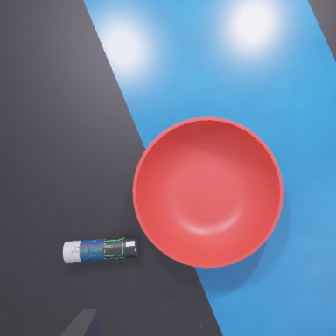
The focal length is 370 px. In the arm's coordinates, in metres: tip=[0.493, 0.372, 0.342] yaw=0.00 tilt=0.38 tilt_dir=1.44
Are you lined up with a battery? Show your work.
Battery: at (100, 249)
Going straight down, the gripper lands at: (199, 227)
Offset right in the image ≈ -0.099 m
Offset up in the image ≈ -0.017 m
Image right, in the arm's axes = (cos(yaw), sin(yaw)) = (cos(0.00), sin(0.00)) = (1.000, 0.000)
Image up, in the arm's axes = (-sin(yaw), cos(yaw)) = (0.000, 1.000)
Move = offset right × image right + offset up × image up = -0.099 × (1.000, 0.000) + (-0.017) × (0.000, 1.000) = (-0.099, -0.017) m
New position = tip + move = (0.493, 0.372) + (-0.099, -0.017) = (0.394, 0.355) m
Length of the move = √((-0.099)² + (-0.017)²) = 0.100 m
Lined up (within 0.02 m)? 0.100 ≥ 0.02, so no
